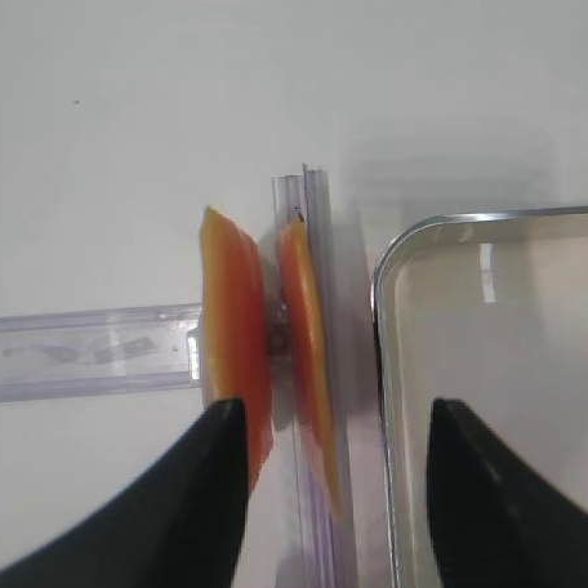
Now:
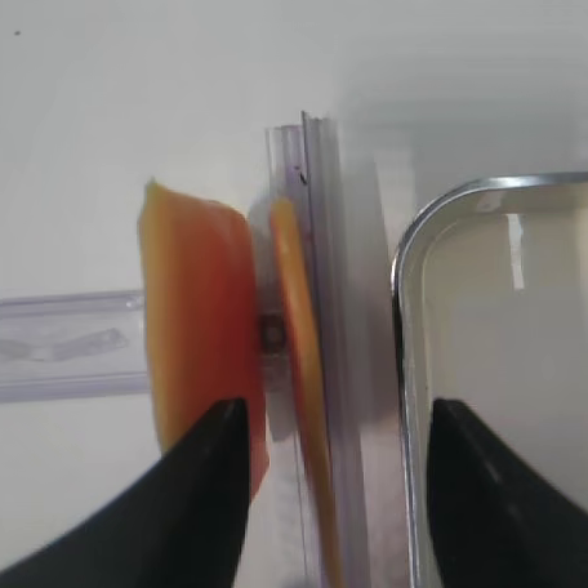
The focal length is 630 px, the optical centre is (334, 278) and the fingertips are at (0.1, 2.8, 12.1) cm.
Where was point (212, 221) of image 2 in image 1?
[242, 243]
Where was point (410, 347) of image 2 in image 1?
[387, 350]
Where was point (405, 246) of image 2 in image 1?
[382, 270]
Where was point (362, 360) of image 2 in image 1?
[348, 362]
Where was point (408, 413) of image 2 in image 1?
[385, 405]
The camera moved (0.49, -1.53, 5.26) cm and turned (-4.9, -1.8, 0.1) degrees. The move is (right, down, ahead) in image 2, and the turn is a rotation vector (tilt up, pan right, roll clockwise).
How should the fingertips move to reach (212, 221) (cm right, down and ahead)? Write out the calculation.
Same point in image 1: (242, 243)
Lens distortion: small
Without the rotation = (242, 243) rotated by (4.9, 1.8, -0.1) degrees = (261, 189)
Parallax in x = 261 − 212 = 49 px
Pixels from centre = 261 − 334 = -73 px
Depth = (focal length × move right − pixels from centre × move ahead) / parallax = (630 × 0.49 − (-73) × 5.26) / 49 = (308.7 − (-383.98)) / 49 = 692.68 / 49 = 14.1 cm
Right of the camera = (x − centre x) × depth / focal length = (212 − 334) × 14.1 / 630 = -2.7 cm
Down from the camera = (y − centre y) × depth / focal length = (221 − 278) × 14.1 / 630 = -1.3 cm
Offset = (right, down, depth) − fingertips = (-2.7, -1.3, 14.1) − (0.1, 2.8, 12.1) = (-2.8, -4.1, 2.0) cm
Would closing now pinch that exact spot? no
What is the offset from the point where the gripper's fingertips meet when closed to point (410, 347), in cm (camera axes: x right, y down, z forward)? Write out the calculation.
Same point in image 1: (387, 350)
Lens distortion: small
Without the rotation = (387, 350) rotated by (4.9, 1.8, -0.1) degrees = (407, 296)
Parallax in y = 296 − 347 = -51 px
Pixels from centre = 296 − 278 = 18 px
Depth = (focal length × move down − pixels from centre × move ahead) / parallax = (630 × (-1.53) − 18 × 5.26) / (-51) = (-963.9 − 94.68) / (-51) = -1058.58 / (-51) = 20.8 cm
Right of the camera = (x − centre x) × depth / focal length = (410 − 334) × 20.8 / 630 = 2.5 cm
Down from the camera = (y − centre y) × depth / focal length = (347 − 278) × 20.8 / 630 = 2.3 cm
Offset = (right, down, depth) − fingertips = (2.5, 2.3, 20.8) − (0.1, 2.8, 12.1) = (2.4, -0.5, 8.7) cm
Would closing now pinch that exact spot? no
